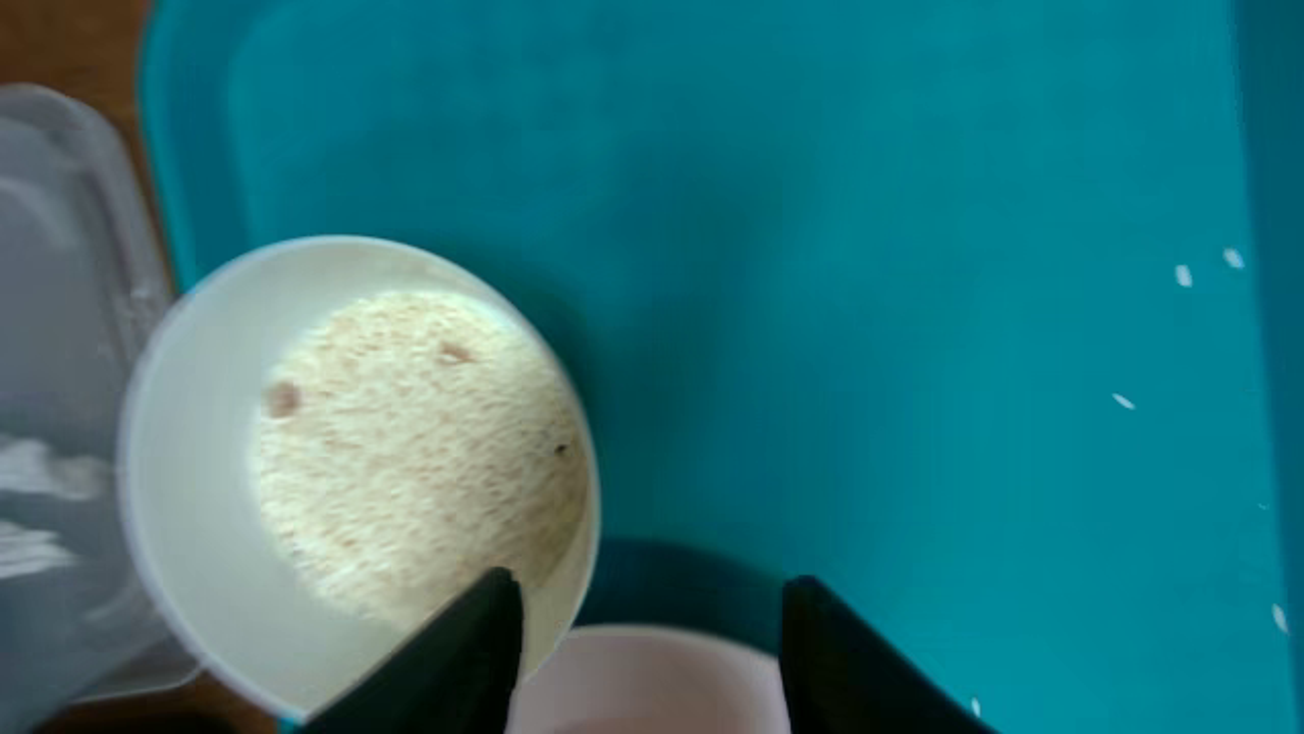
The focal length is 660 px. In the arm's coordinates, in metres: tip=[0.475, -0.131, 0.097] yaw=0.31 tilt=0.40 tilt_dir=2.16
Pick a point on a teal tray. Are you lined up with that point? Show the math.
Teal tray: at (836, 215)
Going straight down, the gripper lands at: (689, 460)
Gap right in the picture ≈ 0.040 m
Gap up in the picture ≈ 0.070 m
Picture right, in the arm's axes = (cos(yaw), sin(yaw)) = (cos(0.31), sin(0.31)) = (0.952, 0.305)
Picture up, in the arm's axes = (-sin(yaw), cos(yaw)) = (-0.305, 0.952)
Move = gap right * picture right + gap up * picture up = 0.040 * (0.952, 0.305) + 0.070 * (-0.305, 0.952) = (0.017, 0.079) m
New position = tip + move = (0.475, -0.131) + (0.017, 0.079) = (0.492, -0.052) m
Length of the move = sqrt(0.017^2 + 0.079^2) = 0.081 m
Lined up (within 0.02 m)? 0.081 >= 0.02, so no
